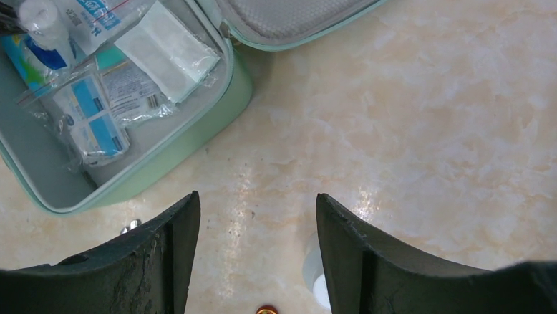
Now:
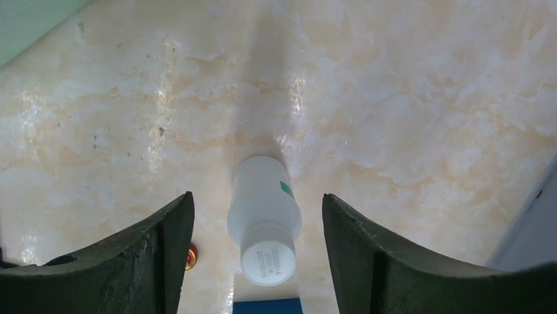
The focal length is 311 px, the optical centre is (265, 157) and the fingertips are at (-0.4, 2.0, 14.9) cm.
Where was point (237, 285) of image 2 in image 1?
out of view
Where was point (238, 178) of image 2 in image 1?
[309, 249]
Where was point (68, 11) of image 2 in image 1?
[203, 142]
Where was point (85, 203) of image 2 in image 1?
[197, 272]
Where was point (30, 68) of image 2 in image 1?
[175, 178]
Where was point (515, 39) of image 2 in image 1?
[512, 129]
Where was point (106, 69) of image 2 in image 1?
[219, 175]
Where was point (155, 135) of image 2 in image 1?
[248, 217]
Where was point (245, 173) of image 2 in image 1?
[314, 241]
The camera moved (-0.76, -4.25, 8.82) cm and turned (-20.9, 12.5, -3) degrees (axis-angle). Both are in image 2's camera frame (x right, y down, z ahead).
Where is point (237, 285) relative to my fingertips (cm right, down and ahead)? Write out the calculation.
Match in image 1: out of view, so can't triangulate
Depth by eye ≈ 28.4 cm
Right of the camera = (x − centre x) × depth ÷ focal length = (237 − 265) × 28.4 ÷ 311 = -2.6 cm
Down from the camera = (y − centre y) × depth ÷ focal length = (285 − 157) × 28.4 ÷ 311 = 11.7 cm
Offset = (right, down, depth) − fingertips = (-2.6, 11.7, 28.4) − (-0.4, 2.0, 14.9) = (-2.2, 9.7, 13.5) cm
Between the fingers? no
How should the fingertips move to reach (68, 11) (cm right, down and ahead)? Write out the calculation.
Match in image 1: (203, 142)
Lens distortion: small
With the camera's turn undone = (203, 142) rotated by (20.9, -12.5, 3) degrees = (122, 8)
Shift in x = 122 − 68 = 54 px
Pixels from centre = 122 − 265 = -143 px
Depth = (focal length × move right − pixels from centre × move ahead) ÷ shift = (311 × (-0.76) − (-143) × 8.82) ÷ 54 = (-236.36 − (-1261.26)) ÷ 54 = 1024.9 ÷ 54 = 19.0 cm
Right of the camera ≈ -12.3 cm
Down from the camera ≈ -9.0 cm
Offset = (right, down, depth) − fingertips = (-12.3, -9.0, 19.0) − (-0.4, 2.0, 14.9) = (-11.9, -11.0, 4.1) cm
Between the fingers? no
